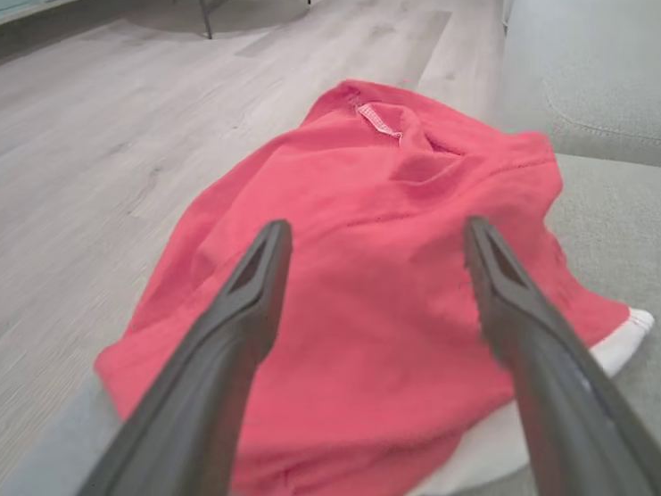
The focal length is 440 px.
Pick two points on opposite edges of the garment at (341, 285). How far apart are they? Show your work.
Physical span ≈ 21.5 cm
Edges: (229, 172), (522, 467)
Span in pixels = sqrt((522 - 229)^2 + (467 - 172)^2) = 416 px
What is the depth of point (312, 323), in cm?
17.6
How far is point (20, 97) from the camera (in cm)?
135.3
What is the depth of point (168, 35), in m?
1.866
